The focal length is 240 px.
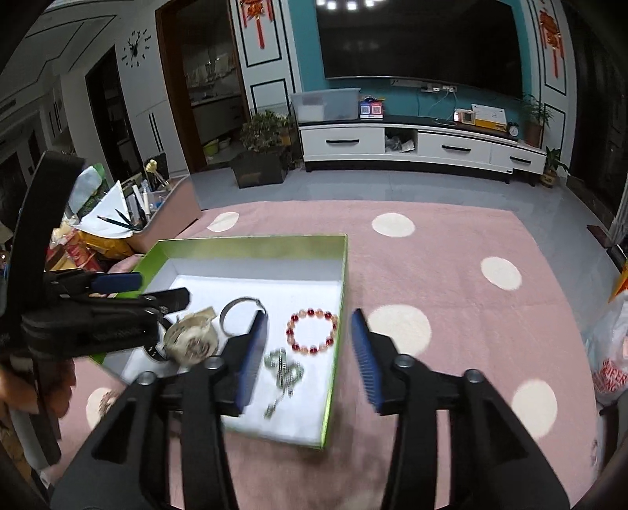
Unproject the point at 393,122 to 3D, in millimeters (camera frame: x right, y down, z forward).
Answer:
(572, -905, 1415)

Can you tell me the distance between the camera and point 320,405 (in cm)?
18.9

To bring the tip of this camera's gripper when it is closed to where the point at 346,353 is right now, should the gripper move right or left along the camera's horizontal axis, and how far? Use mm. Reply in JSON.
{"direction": "right", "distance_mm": 35}

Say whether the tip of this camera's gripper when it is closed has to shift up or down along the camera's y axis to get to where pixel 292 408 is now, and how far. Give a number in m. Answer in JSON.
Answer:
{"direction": "down", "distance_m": 0.105}

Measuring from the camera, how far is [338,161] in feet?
5.68

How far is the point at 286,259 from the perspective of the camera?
0.968 ft

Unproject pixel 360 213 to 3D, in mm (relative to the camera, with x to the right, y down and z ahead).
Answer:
(89, -75, 427)

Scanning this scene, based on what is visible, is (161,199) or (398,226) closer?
(398,226)

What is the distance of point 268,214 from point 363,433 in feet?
1.31

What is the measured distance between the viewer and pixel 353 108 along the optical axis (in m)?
1.44

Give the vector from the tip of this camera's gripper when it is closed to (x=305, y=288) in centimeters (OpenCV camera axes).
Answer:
(-0.8, 0.6, 17.6)

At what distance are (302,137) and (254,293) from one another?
1598 mm

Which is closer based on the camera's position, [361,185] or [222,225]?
[222,225]

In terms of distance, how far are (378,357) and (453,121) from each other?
80.56 inches

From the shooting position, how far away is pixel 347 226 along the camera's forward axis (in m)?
0.40

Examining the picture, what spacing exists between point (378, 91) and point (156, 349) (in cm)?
204.9

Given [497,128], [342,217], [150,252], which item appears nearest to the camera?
[150,252]

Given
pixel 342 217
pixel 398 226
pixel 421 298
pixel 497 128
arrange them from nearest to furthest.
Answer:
pixel 421 298 < pixel 398 226 < pixel 342 217 < pixel 497 128

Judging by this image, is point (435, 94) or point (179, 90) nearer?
point (435, 94)

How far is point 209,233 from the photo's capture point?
1.460ft

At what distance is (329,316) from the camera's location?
26.2cm

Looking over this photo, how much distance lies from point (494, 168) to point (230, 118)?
349.7 centimetres

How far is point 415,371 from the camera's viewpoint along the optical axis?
2.83 inches

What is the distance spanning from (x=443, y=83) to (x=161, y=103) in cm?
272.3

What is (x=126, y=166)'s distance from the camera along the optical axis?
9.694ft

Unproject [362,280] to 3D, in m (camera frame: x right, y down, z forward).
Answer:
(0.067, 0.033, 0.305)

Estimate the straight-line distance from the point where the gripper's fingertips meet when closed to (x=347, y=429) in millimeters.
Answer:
126
